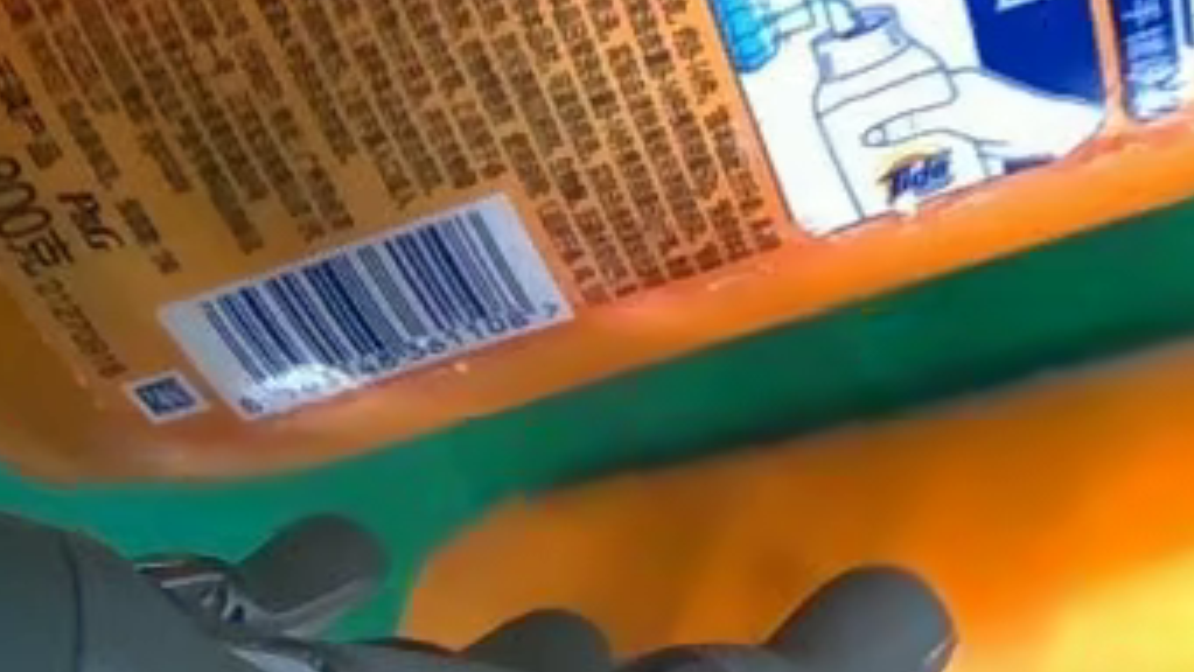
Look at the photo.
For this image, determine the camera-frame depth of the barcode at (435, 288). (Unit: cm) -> Measured from the camera, the barcode at (435, 288) is 12.7 cm away.
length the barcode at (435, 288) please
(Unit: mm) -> From one end to the other, the barcode at (435, 288) is roughly 32 mm.
